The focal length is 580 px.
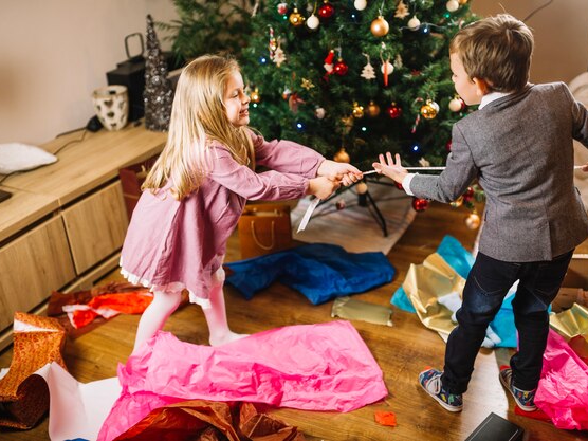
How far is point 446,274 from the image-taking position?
2448mm

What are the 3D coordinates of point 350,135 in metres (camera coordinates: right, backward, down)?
(0.25, -2.59, -0.37)

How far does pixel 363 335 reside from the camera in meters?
2.26

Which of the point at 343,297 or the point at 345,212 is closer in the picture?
the point at 343,297

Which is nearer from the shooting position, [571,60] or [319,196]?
[319,196]

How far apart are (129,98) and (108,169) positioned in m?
0.67

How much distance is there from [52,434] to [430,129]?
193cm

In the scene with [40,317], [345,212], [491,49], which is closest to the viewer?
[491,49]

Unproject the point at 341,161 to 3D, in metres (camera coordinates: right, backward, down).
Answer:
(0.20, -2.52, -0.26)

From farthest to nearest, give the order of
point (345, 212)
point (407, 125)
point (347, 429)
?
point (345, 212) > point (407, 125) > point (347, 429)

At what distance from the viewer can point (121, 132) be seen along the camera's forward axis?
307cm

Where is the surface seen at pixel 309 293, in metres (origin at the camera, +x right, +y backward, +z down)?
(0.06, -2.47, 0.31)

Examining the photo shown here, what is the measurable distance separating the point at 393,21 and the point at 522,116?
111 cm

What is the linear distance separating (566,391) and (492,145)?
0.91 meters

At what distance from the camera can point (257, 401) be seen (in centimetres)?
190

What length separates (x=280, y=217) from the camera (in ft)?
8.65

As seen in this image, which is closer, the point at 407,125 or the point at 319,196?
the point at 319,196

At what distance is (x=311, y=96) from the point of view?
2.45 m

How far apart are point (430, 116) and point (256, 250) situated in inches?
38.7

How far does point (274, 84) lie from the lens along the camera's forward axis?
2587 mm

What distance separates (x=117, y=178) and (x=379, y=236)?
50.8 inches

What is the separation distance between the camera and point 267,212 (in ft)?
8.77

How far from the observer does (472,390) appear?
6.55 ft
